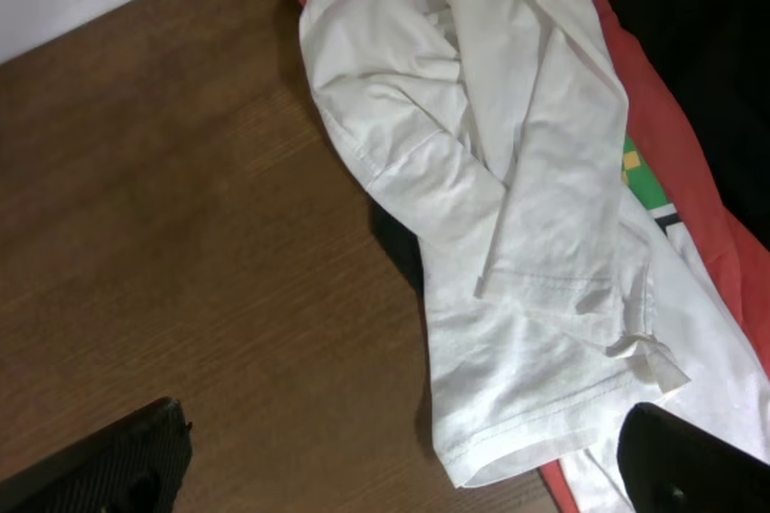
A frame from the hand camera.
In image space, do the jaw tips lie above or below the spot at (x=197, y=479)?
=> The jaw tips appear above the spot at (x=197, y=479) in the frame.
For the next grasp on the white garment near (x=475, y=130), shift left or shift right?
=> right
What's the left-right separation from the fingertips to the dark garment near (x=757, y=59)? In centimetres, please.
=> 23.3 centimetres right, more or less.
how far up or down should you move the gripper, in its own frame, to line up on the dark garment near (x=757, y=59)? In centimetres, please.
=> For the arm to point straight at the dark garment near (x=757, y=59), its up/down shift in the gripper frame is 6.3 centimetres up.
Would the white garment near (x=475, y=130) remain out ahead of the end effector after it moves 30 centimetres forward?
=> No
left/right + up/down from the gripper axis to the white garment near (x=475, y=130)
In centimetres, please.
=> It's 4.1 centimetres right and 2.5 centimetres up in the gripper's frame.
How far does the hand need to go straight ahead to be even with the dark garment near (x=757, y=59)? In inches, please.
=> 10.2 inches more.
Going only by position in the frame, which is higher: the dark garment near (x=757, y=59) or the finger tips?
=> The dark garment near (x=757, y=59) is higher in the frame.
